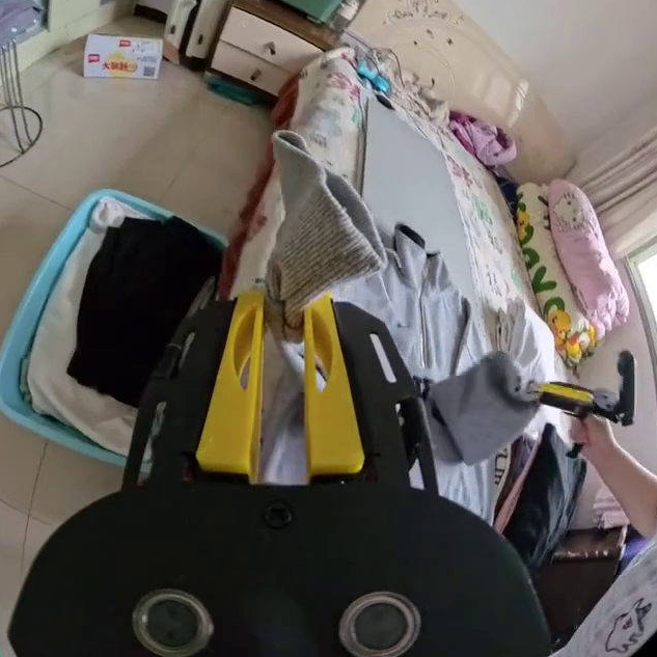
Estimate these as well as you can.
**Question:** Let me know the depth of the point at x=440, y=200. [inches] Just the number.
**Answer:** 31.4

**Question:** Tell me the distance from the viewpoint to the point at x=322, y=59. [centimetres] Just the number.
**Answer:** 79.7

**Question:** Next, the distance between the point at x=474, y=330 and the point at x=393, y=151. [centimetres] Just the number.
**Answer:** 54.0

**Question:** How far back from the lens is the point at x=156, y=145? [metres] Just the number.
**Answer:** 0.740

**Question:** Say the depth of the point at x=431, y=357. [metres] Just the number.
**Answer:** 0.515

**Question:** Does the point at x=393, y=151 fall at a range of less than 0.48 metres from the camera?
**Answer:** no

